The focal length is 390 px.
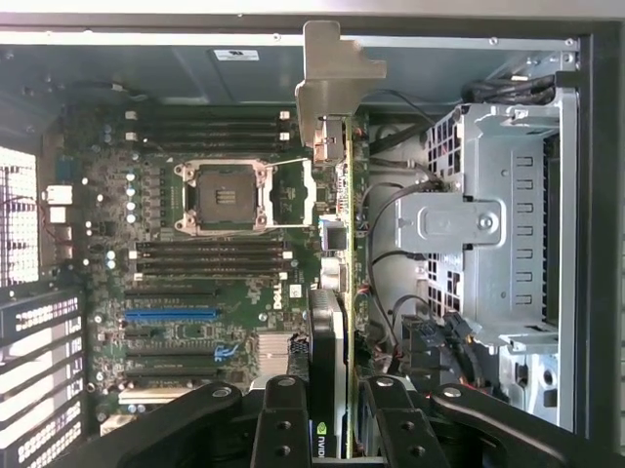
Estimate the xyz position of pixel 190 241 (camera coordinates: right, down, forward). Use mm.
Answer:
(-120, 3, 383)

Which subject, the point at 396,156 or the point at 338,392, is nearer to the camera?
the point at 338,392

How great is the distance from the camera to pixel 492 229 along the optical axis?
312 millimetres

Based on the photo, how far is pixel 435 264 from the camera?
1.250ft

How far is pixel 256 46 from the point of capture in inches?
9.50

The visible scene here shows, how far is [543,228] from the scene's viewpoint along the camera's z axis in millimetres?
314

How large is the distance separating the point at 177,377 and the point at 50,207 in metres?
0.203

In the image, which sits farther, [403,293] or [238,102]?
[403,293]

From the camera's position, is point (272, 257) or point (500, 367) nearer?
point (500, 367)

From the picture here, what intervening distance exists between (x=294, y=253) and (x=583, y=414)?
260mm

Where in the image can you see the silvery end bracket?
(332, 73)

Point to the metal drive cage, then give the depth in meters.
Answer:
[487, 224], 0.312 meters

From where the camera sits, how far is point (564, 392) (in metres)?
0.251

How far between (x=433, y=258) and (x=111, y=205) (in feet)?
1.071

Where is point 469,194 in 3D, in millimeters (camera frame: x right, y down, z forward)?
(130, -36, 315)

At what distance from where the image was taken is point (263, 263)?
15.14 inches

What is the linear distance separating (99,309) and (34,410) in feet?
0.335

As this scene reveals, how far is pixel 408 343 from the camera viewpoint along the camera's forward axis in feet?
1.096

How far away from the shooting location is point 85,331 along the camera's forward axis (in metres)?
0.385

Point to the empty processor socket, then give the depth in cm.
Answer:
(220,195), 38.3 cm
